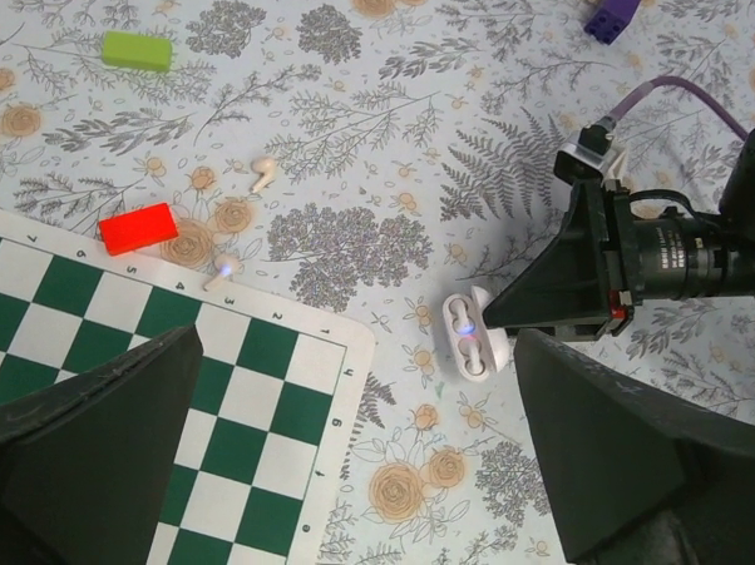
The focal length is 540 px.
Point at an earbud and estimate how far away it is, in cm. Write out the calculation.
Location: (225, 263)
Endpoints: (204, 285), (234, 255)
Size in pixels = sqrt((234 - 204)**2 + (285 - 255)**2) = 42 px
Physical size ~ 3.1 cm
Depth = focal length * physical size / size in pixels = 540 * 3.1 / 42 = 39.9 cm
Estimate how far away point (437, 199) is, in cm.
45.6
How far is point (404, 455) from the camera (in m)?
0.393
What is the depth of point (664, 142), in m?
0.520
